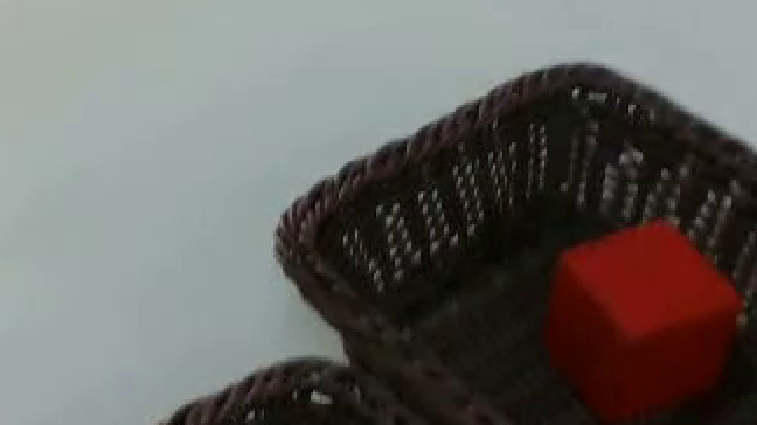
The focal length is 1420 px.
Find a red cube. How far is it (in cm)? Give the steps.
Pixel: (641, 316)
Edges: (555, 361), (722, 277)
Size in pixels = sqrt((722 - 555)^2 + (361 - 277)^2) = 187 px
Actual size ≈ 7.2 cm
Distance = focal length * actual size / size in pixels = 1420 * 7.2 / 187 = 54.7 cm
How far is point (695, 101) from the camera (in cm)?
72.5
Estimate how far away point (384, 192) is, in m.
0.583
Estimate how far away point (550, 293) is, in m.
0.566
